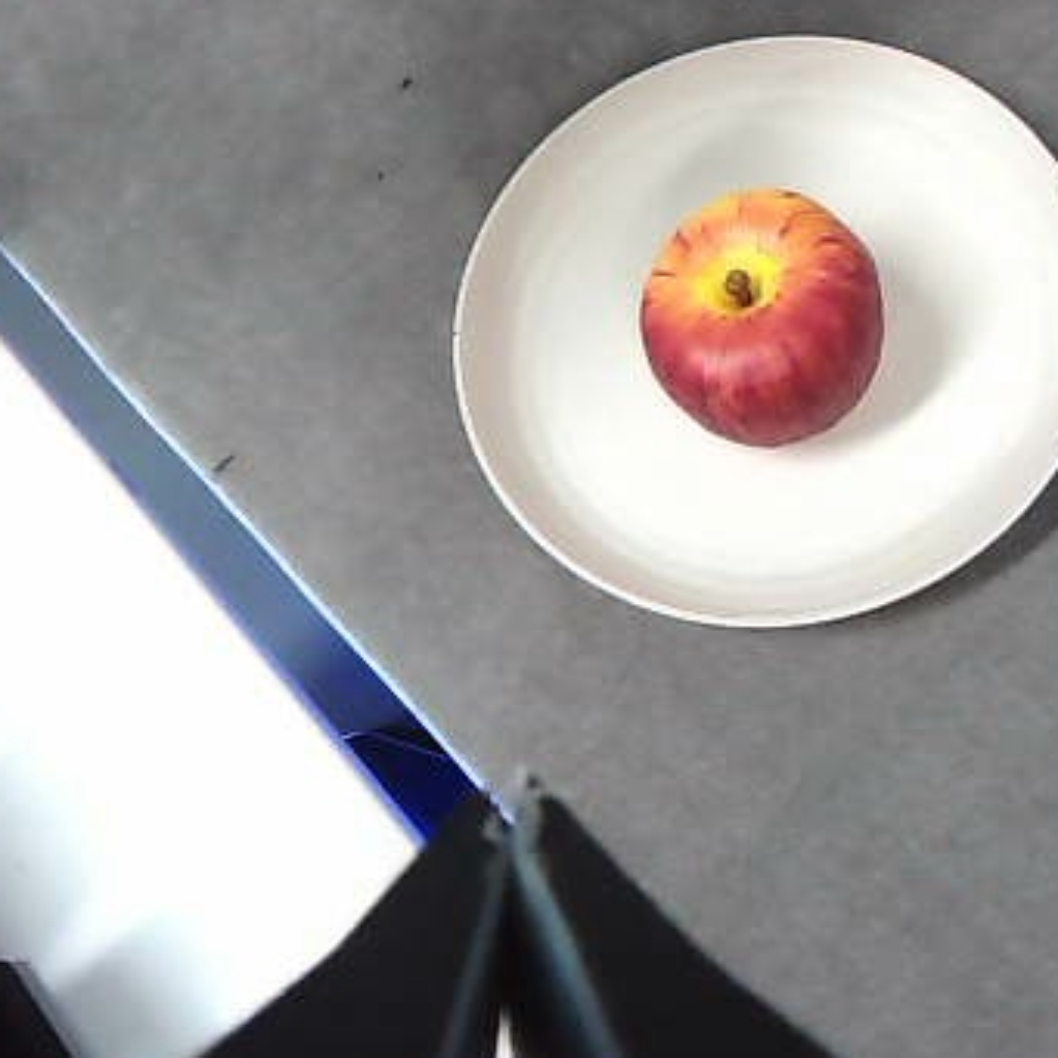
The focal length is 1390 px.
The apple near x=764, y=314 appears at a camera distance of 394 millimeters.
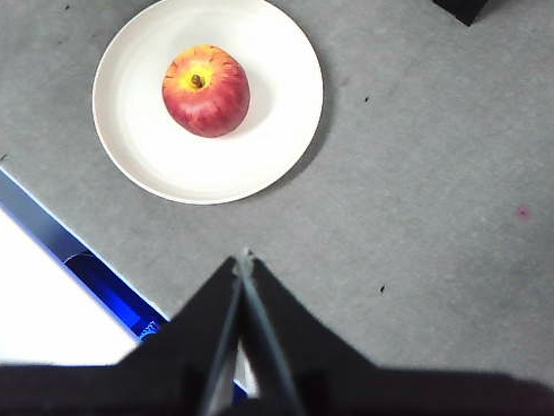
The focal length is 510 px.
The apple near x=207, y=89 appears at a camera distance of 395 millimeters.
